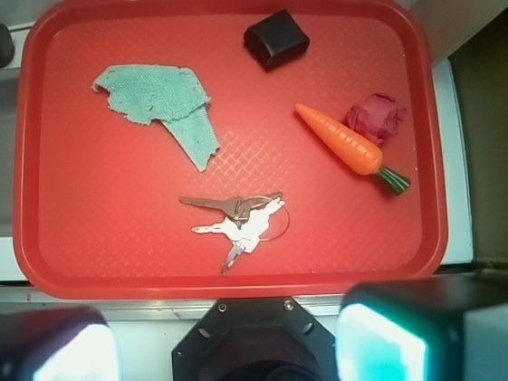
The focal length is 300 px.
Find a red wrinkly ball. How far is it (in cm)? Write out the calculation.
Location: (375, 118)
Edges: (363, 137), (388, 96)
Size in pixels = √((388 - 363)² + (137 - 96)²) = 48 px
Real size ≈ 4.3 cm
Distance = focal length × real size / size in pixels = 300 × 4.3 / 48 = 26.9 cm
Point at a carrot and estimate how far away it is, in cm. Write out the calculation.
Location: (341, 140)
Edges: (300, 104), (404, 190)
Size in pixels = √((404 - 300)² + (190 - 104)²) = 135 px
Real size ≈ 12.4 cm
Distance = focal length × real size / size in pixels = 300 × 12.4 / 135 = 27.6 cm
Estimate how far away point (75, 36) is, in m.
0.298
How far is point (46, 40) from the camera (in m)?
0.296
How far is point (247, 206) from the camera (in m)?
0.288
